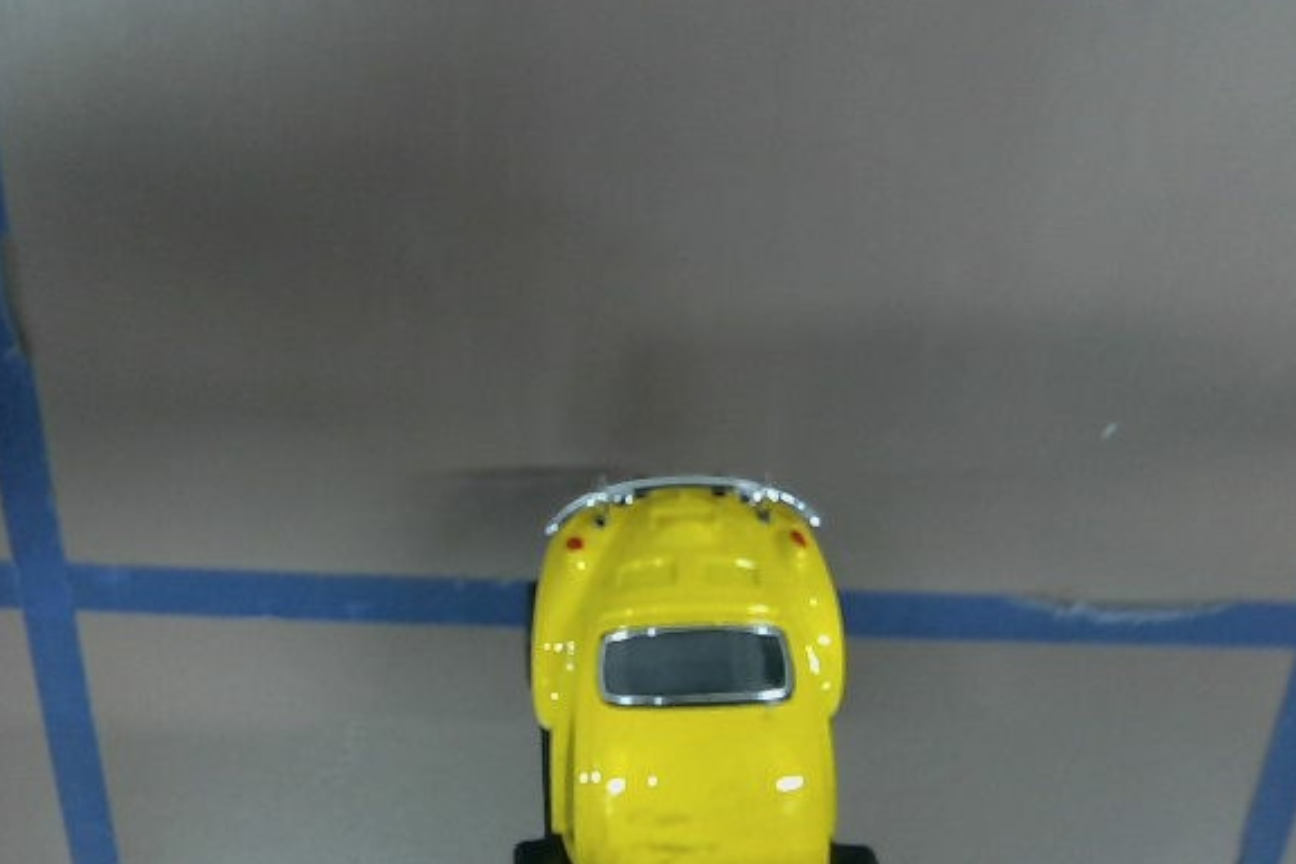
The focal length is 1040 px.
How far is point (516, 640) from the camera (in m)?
0.200
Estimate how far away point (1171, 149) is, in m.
0.167
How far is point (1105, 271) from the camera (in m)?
0.174
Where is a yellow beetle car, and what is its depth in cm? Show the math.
Location: (685, 660)
Opposite edges: (550, 774), (833, 774)
Size in the image = 833 − 550 = 283 px
True size ≈ 4.0 cm
Distance from the camera = focal length × true size ÷ size in the image = 1040 × 4.0 ÷ 283 = 14.7 cm
